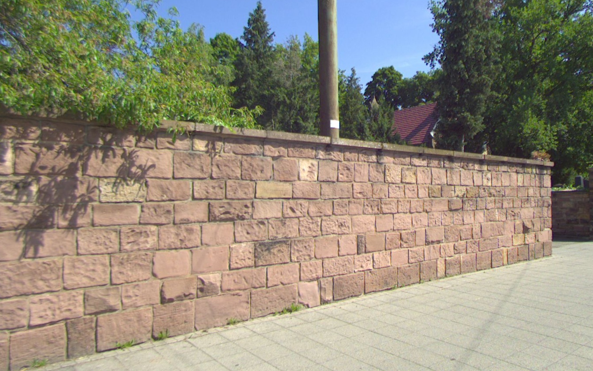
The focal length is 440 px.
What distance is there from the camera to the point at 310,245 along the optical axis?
5.09 meters

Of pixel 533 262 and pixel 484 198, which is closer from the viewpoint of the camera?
pixel 484 198

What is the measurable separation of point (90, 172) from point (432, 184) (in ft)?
15.2

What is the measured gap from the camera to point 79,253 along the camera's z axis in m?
3.73

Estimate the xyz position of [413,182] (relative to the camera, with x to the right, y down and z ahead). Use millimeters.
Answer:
(1715, -43, 6268)

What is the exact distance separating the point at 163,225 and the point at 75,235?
0.71m

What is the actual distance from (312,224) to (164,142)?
6.28ft

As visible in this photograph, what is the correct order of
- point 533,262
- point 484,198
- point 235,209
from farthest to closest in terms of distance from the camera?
point 533,262
point 484,198
point 235,209

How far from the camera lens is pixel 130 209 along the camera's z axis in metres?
3.97

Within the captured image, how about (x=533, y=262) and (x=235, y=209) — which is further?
(x=533, y=262)

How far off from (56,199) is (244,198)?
1673 mm

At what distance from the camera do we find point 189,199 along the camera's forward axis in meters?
4.28

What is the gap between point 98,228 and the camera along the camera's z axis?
3786 millimetres

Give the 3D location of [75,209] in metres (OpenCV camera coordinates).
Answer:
(-1.79, 0.18, 3.73)

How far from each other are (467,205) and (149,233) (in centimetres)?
511

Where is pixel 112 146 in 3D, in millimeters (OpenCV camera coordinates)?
(-1548, -317, 3852)

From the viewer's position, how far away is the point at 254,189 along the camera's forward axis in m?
4.69

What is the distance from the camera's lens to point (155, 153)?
4103 millimetres

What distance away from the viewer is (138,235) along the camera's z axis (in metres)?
4.02

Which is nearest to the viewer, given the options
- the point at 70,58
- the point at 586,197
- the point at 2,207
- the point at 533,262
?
the point at 2,207

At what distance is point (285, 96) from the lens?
80.5 feet

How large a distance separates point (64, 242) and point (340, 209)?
116 inches

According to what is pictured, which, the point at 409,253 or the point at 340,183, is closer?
the point at 340,183
